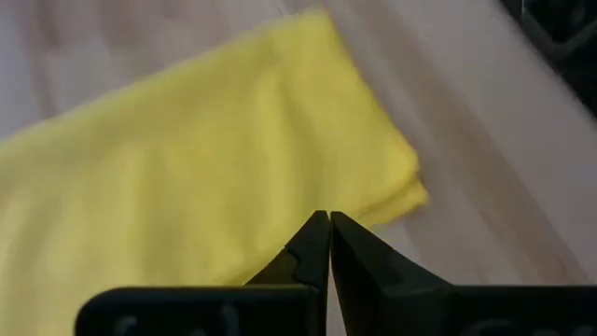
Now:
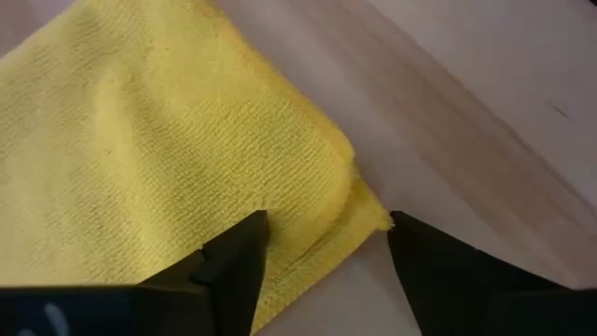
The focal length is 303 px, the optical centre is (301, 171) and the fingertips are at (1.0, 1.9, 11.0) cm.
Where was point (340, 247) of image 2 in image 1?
[396, 209]
